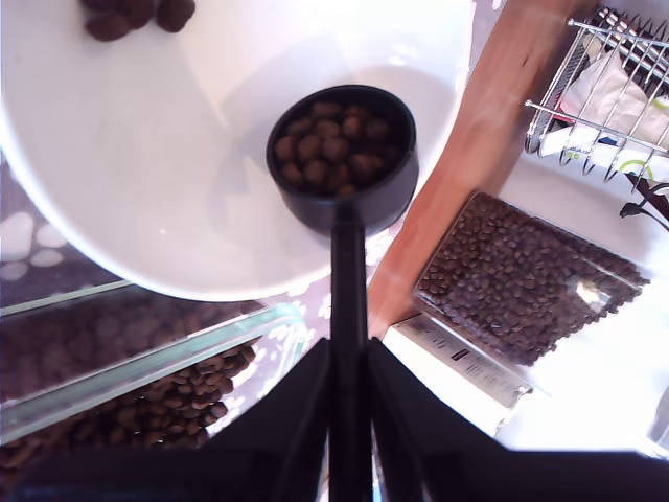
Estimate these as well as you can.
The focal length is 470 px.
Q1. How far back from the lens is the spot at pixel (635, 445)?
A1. 42.7cm.

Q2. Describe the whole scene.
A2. A black scoop filled with round brown pellets is held over a white bowl that has a few more pellets in it. Clear containers of small brown pieces sit nearby, one at the lower left and another on the right beyond a strip of wood. A wire basket holding some packets is at the upper right, and a small box lies near the clear container on the right.

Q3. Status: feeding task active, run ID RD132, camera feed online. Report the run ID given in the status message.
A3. RD132

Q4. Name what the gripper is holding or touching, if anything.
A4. A black scoop with brown pellets

